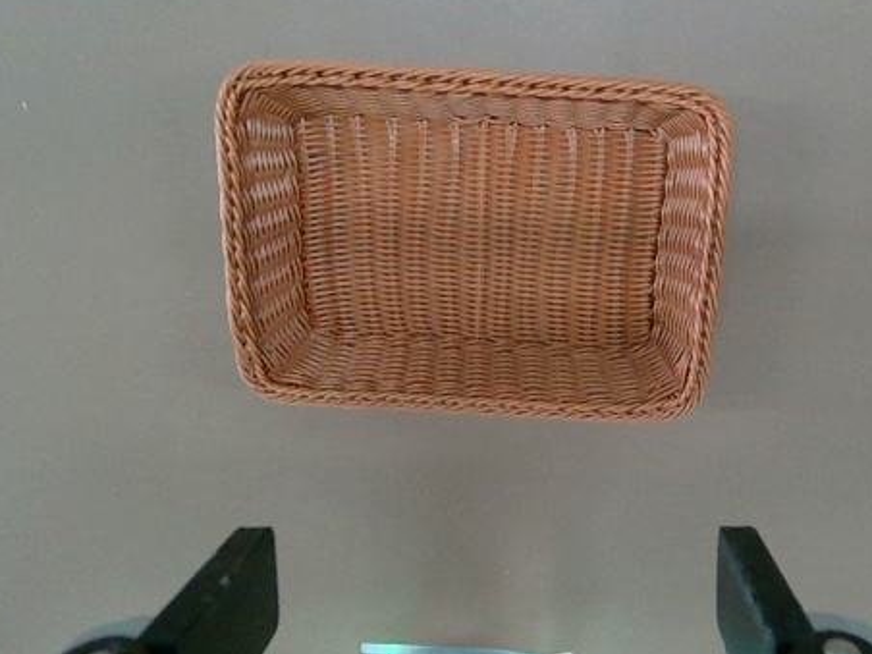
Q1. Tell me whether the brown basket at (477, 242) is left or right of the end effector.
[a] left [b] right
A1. [a] left

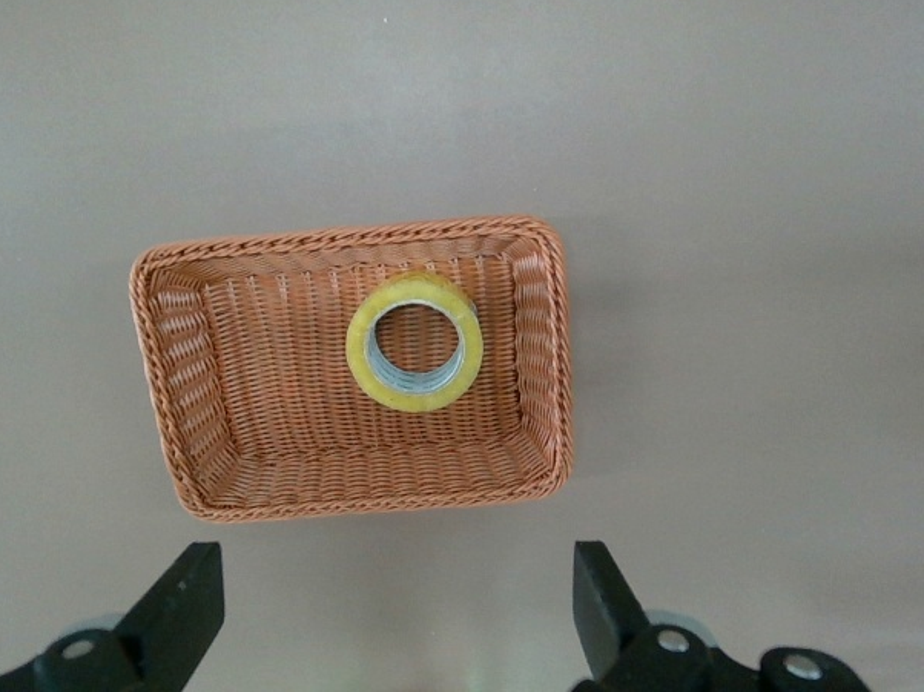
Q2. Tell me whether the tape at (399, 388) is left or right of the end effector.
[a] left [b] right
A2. [a] left

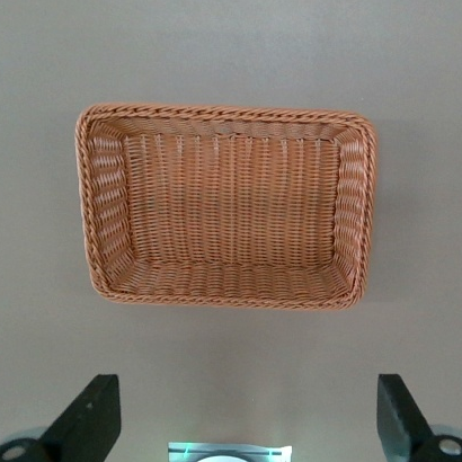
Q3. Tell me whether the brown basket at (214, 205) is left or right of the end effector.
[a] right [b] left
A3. [b] left

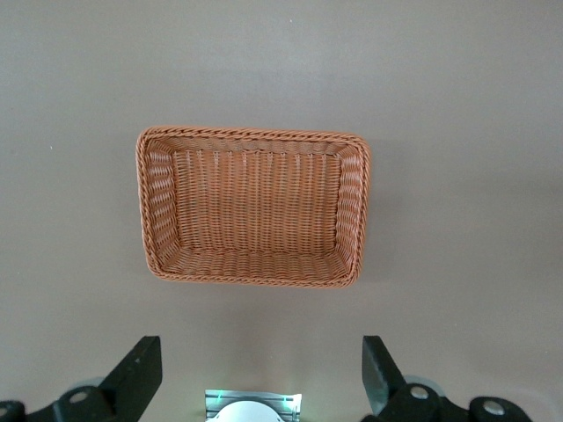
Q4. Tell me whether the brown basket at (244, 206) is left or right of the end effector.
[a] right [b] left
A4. [b] left

